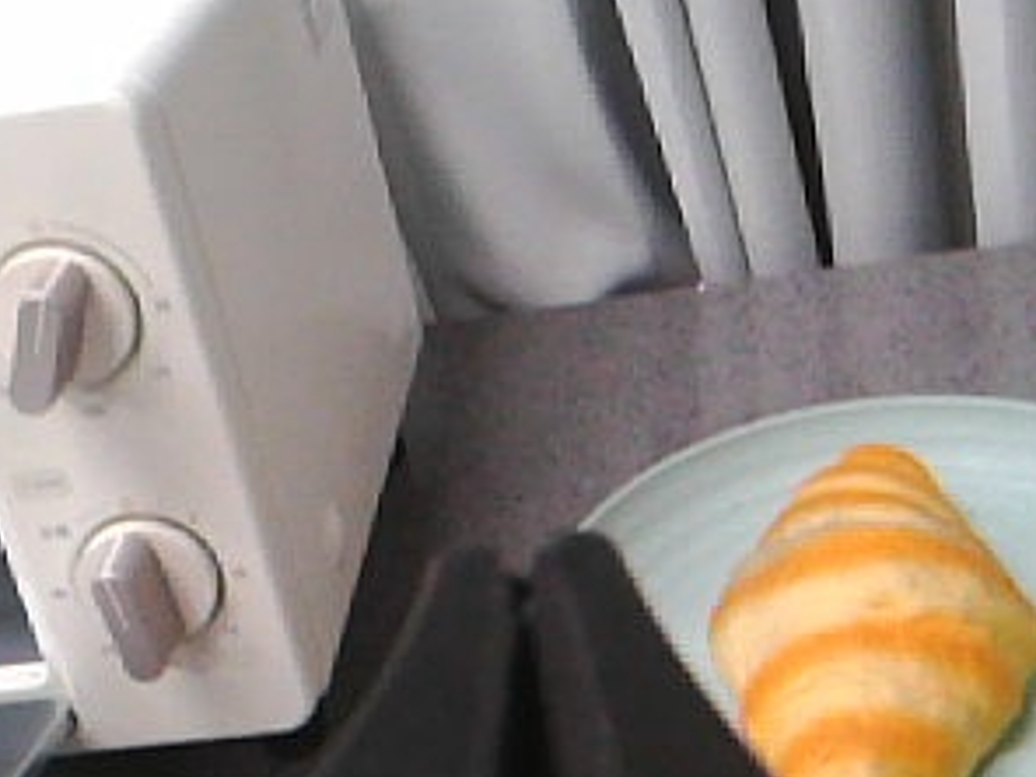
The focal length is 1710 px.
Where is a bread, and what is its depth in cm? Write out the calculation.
Position in the image: (876, 642)
Edges: (770, 529), (975, 768)
Span in pixels = sqrt((975 - 770)^2 + (768 - 529)^2) = 315 px
True span ≈ 7.9 cm
Depth = focal length * true span / span in pixels = 1710 * 7.9 / 315 = 42.9 cm
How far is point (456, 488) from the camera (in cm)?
59.2
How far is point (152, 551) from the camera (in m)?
0.423
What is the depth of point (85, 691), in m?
0.449
